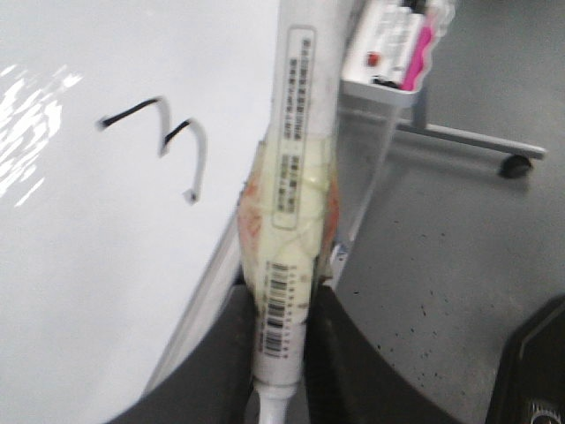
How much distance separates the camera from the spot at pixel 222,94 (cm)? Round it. Around 27 centimetres
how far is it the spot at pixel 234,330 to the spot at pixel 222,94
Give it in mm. Around 205 millimetres
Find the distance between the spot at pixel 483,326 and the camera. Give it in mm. Around 974 millimetres
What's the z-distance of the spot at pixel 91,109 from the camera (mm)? Around 226 millimetres
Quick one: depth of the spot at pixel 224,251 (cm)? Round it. Around 27 centimetres
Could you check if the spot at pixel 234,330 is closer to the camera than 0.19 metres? Yes
